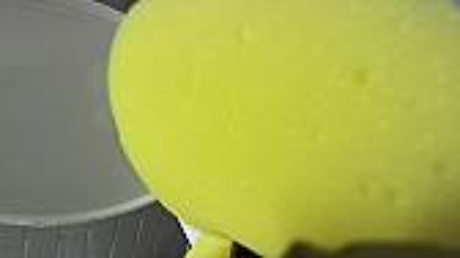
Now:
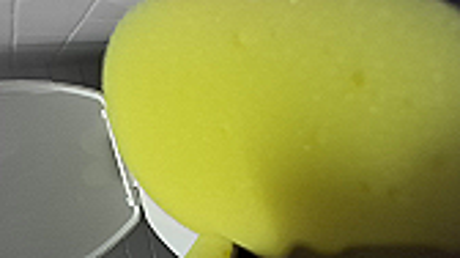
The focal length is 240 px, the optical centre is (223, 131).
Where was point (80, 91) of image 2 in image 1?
hidden
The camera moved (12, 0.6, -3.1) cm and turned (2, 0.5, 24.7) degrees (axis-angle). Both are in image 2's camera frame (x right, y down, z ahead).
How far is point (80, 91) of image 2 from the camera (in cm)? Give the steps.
Match in image 1: hidden, so can't triangulate
Estimated depth ≈ 47.6 cm
